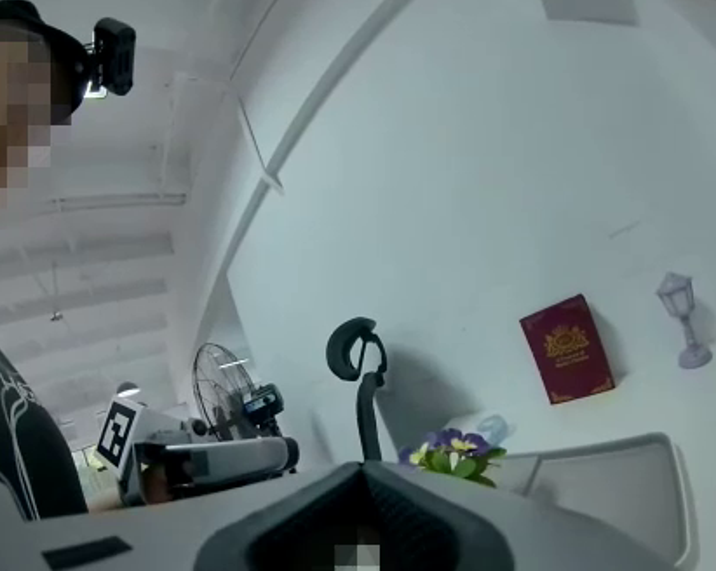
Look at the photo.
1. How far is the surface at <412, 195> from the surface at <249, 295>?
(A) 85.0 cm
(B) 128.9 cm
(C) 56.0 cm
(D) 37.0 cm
B
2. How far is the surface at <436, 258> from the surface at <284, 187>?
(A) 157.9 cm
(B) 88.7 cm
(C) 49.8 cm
B
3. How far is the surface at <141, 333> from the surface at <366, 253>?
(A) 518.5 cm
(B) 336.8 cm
A
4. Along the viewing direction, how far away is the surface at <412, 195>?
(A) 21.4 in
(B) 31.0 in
B
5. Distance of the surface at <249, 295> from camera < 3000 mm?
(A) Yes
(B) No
A
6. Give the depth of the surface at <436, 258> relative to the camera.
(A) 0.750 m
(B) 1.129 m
A
